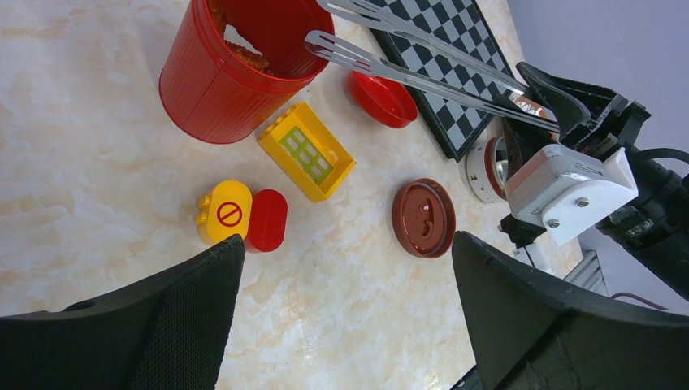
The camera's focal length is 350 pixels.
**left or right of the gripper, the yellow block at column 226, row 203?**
left

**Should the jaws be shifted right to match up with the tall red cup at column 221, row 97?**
no

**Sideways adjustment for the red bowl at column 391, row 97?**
right: 6.0 cm

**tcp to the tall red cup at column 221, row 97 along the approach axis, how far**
15.1 cm

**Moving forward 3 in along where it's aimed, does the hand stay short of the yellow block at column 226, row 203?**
yes

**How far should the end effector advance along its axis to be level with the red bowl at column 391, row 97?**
36.2 cm

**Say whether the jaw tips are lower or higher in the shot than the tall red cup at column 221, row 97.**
lower

